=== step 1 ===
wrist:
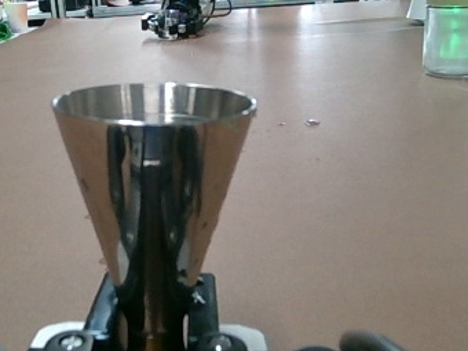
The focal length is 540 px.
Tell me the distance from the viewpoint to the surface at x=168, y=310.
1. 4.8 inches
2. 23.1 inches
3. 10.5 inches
1

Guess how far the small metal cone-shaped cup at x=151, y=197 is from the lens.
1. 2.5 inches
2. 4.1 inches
2

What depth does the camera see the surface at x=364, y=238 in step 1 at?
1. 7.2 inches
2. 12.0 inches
2

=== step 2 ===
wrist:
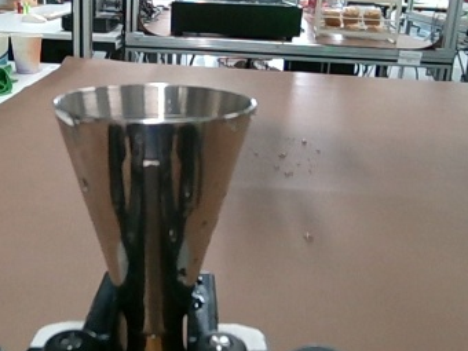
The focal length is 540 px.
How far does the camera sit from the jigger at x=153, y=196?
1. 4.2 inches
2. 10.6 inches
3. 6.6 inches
1

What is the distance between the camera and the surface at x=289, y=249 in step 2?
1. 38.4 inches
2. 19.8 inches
2

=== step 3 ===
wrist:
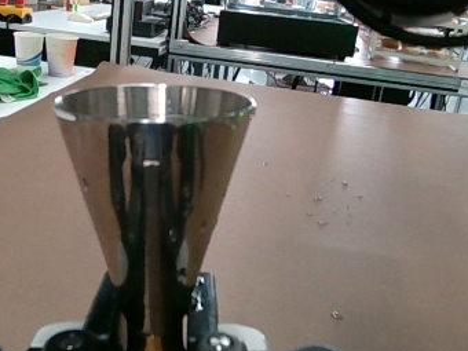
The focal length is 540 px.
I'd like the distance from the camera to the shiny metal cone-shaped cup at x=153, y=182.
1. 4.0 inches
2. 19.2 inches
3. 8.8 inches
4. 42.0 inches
1

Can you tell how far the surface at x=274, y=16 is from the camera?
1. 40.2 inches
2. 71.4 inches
2

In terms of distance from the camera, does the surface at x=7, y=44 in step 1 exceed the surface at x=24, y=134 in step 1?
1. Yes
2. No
1

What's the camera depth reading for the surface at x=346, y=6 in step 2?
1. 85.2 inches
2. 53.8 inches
1

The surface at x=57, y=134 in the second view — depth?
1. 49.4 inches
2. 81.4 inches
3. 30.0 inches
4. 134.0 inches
3

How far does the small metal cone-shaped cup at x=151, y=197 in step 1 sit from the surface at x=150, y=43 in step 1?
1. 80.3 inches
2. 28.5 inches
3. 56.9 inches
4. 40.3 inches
4

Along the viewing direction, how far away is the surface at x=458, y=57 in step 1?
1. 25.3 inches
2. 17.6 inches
1

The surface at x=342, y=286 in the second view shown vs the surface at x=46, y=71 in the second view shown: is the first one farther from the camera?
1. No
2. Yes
1

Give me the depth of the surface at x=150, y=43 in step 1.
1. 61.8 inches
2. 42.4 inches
2

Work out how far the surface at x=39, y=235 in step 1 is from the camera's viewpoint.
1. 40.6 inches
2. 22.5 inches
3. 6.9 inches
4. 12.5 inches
4

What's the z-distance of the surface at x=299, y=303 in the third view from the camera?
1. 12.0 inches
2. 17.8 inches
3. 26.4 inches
2

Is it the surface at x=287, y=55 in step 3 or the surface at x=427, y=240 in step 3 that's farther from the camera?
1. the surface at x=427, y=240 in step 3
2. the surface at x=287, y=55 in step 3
2

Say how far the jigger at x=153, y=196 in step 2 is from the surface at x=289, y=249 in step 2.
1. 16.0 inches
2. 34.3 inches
1

